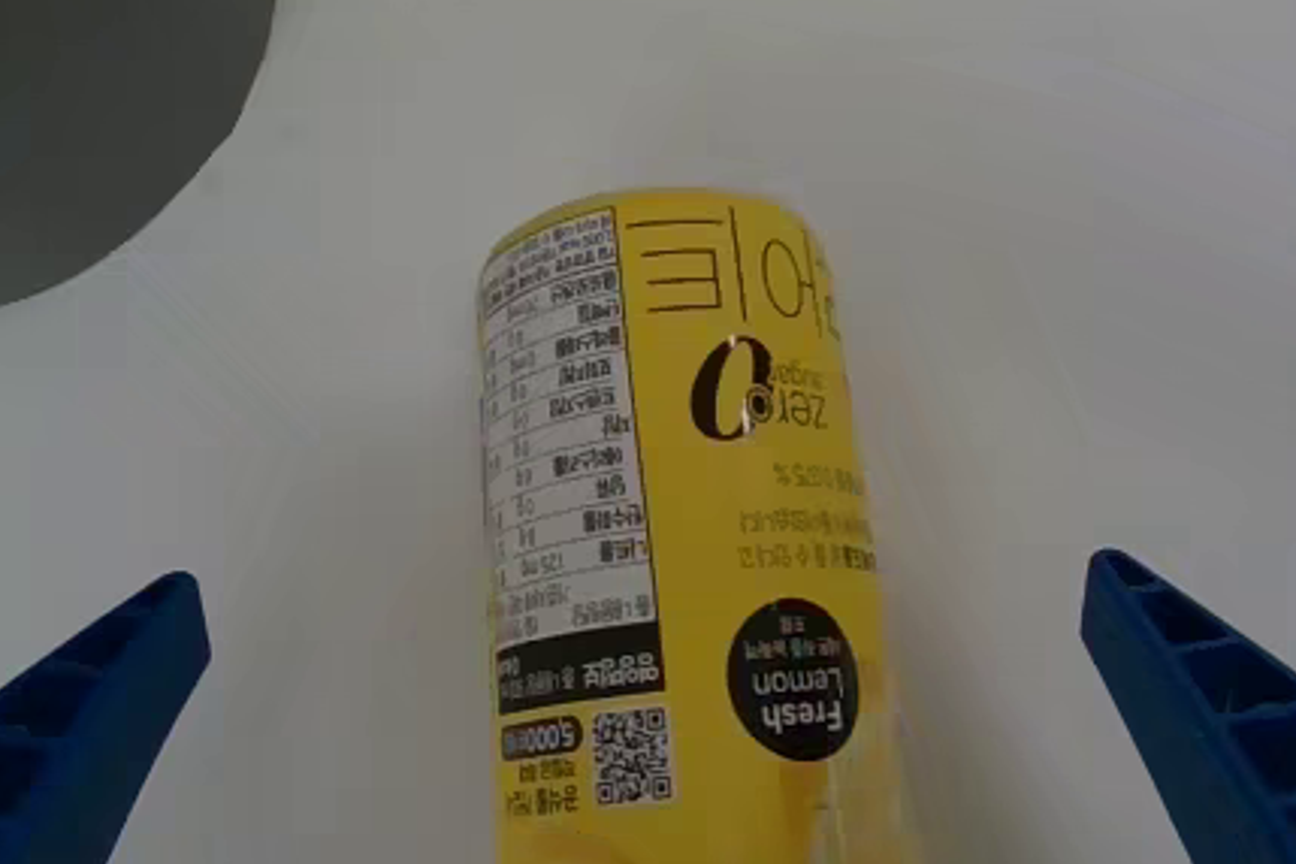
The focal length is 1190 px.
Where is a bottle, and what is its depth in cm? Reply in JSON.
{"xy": [705, 678], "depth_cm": 16.2}
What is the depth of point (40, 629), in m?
0.246
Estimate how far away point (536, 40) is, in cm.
28.2
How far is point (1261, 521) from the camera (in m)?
0.202
